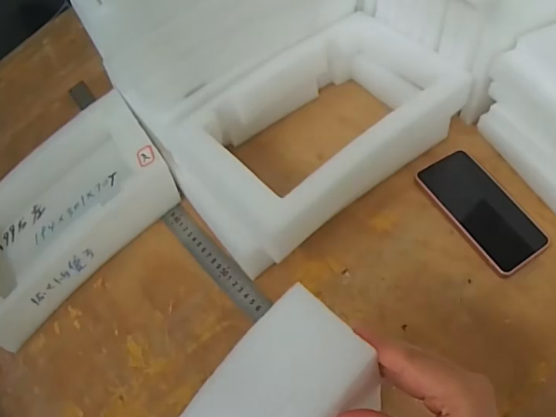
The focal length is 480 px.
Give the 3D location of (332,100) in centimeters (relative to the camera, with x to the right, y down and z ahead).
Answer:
(6.8, -14.9, 65.1)

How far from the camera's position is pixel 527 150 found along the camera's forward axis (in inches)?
19.18

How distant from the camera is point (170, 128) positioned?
21.70 inches

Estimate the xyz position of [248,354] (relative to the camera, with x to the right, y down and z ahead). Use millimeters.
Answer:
(-20, 82, 268)

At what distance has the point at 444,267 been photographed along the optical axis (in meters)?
0.482

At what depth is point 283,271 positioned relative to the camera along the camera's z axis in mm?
515

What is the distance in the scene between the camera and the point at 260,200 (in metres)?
0.450

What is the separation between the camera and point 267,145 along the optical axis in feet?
2.011

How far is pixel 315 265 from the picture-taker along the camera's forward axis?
1.676 ft

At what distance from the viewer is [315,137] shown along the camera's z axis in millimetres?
613

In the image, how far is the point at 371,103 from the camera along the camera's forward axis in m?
0.652

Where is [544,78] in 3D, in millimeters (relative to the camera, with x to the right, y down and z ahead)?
(273, -151, 442)
